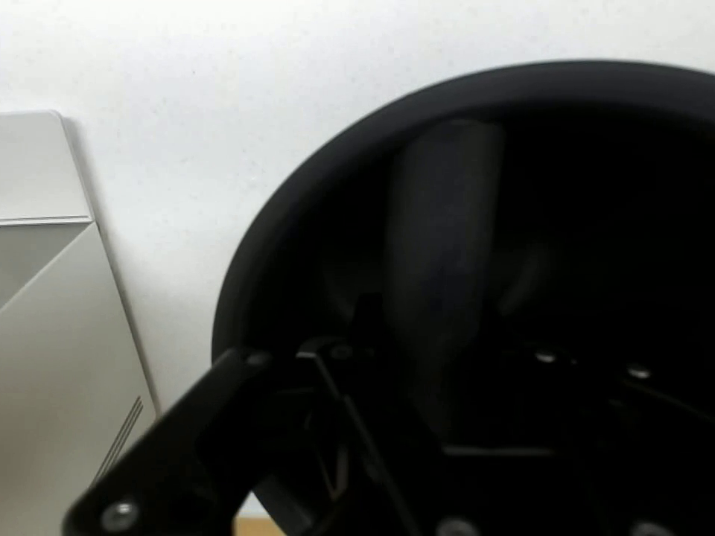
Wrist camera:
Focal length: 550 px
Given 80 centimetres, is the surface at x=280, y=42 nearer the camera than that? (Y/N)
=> Y
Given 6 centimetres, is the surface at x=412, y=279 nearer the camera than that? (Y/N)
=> N
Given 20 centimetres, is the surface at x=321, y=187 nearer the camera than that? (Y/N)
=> Y
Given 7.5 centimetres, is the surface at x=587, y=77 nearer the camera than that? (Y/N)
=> N
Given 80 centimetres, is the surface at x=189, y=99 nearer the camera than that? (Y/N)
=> Y
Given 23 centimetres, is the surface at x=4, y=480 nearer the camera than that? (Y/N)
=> N
